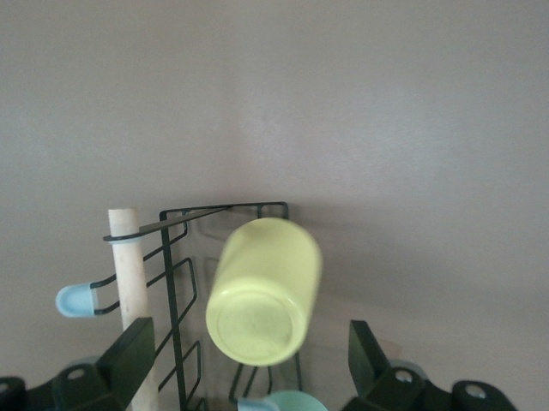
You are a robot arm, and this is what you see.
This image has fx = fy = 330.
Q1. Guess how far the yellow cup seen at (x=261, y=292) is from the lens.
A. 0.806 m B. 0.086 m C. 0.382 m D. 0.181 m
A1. D

